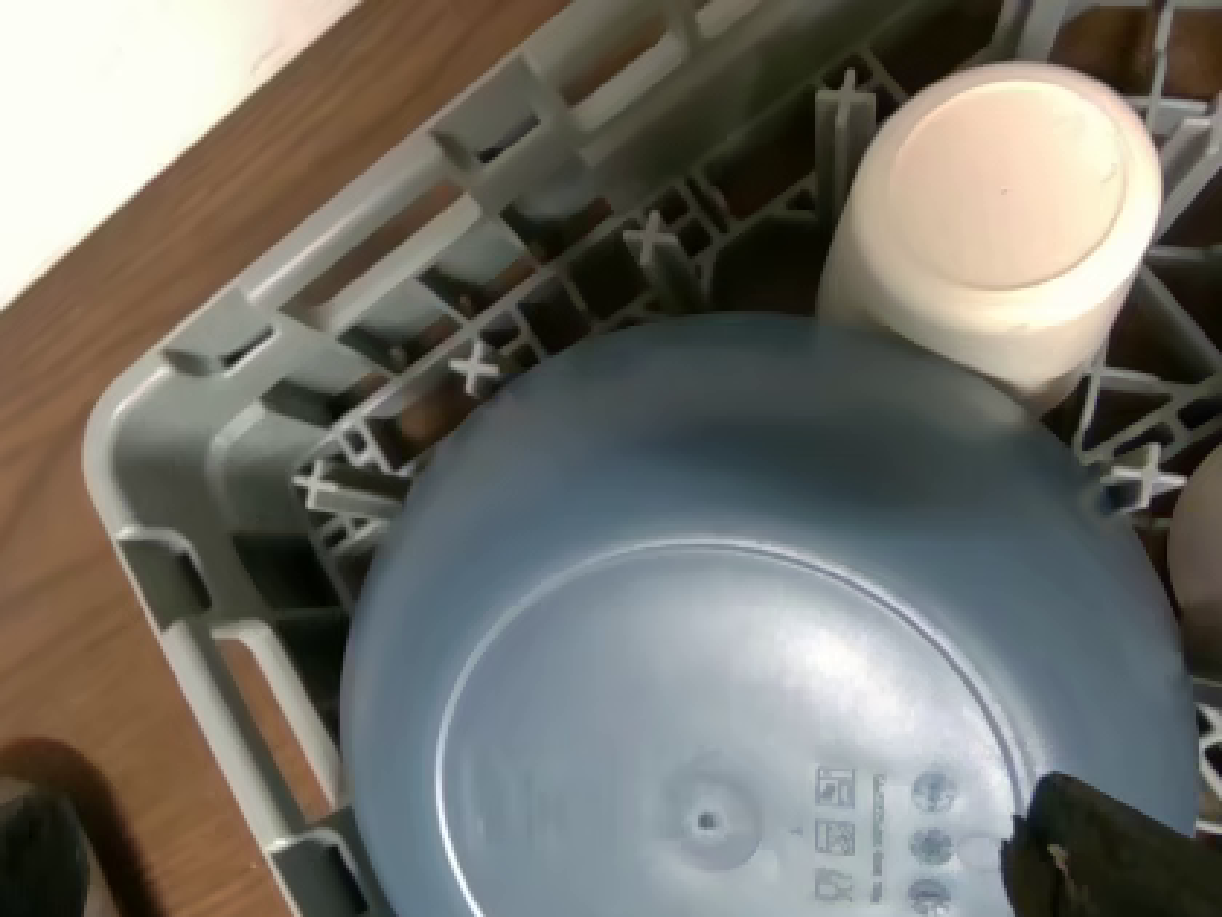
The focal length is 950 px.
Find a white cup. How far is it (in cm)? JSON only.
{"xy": [996, 228], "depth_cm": 18.3}
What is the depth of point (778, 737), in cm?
17.8
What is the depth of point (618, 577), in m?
0.182
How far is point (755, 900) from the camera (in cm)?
18.5
